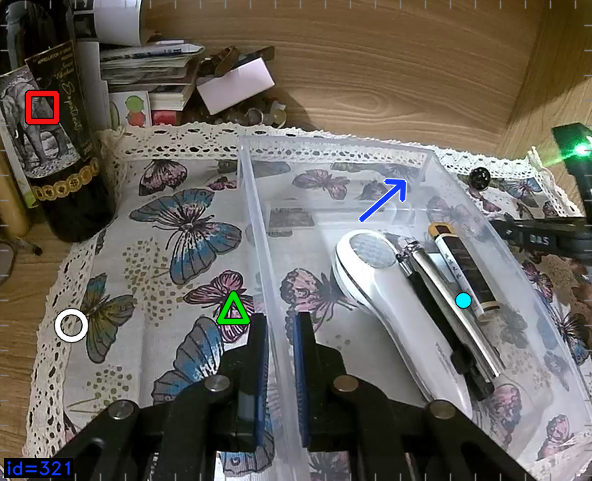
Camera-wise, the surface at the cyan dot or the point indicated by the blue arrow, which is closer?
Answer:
the surface at the cyan dot
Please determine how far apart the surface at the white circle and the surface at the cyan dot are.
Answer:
25.5 cm
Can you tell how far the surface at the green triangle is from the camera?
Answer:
19.4 cm
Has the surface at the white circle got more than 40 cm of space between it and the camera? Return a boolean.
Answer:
false
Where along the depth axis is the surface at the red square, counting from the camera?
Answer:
14.1 cm
